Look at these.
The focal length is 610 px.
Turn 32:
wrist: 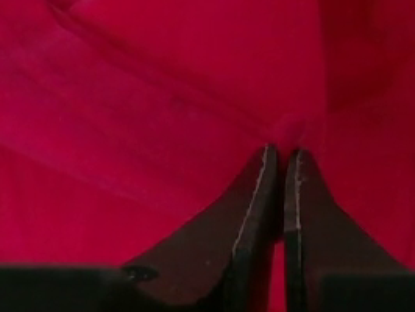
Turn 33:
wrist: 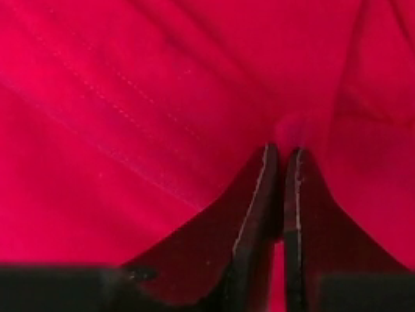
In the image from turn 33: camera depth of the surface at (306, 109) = 17 cm
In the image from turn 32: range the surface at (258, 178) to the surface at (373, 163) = 12 cm
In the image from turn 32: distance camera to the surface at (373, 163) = 23 cm
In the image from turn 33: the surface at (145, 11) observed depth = 18 cm
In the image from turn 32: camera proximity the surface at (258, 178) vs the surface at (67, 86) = the surface at (258, 178)
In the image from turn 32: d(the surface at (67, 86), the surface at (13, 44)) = 3 cm
